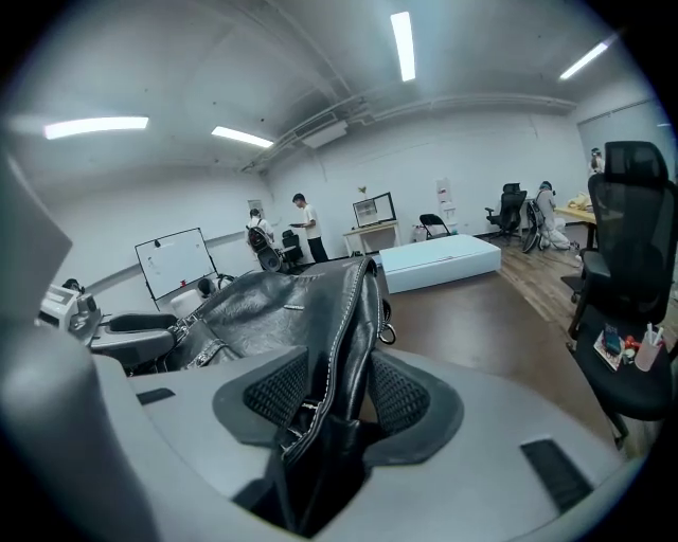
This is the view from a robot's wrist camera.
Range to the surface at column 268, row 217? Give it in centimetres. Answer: 427.1
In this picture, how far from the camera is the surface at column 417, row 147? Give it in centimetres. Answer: 266.9
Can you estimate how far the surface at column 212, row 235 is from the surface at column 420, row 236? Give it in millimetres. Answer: 4350
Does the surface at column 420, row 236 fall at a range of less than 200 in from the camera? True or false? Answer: true
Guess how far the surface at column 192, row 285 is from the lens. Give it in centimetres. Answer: 227.9
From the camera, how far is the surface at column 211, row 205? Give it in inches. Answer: 109.7
